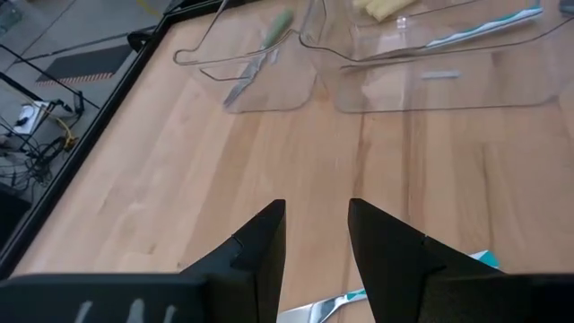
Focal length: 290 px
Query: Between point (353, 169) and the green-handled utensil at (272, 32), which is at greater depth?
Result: green-handled utensil at (272, 32)
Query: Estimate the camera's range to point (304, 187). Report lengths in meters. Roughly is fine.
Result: 0.33
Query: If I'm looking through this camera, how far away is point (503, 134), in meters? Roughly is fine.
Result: 0.28
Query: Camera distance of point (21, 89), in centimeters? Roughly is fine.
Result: 309
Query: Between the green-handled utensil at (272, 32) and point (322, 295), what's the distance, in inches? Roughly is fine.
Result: 17
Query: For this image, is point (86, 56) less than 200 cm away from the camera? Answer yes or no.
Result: no
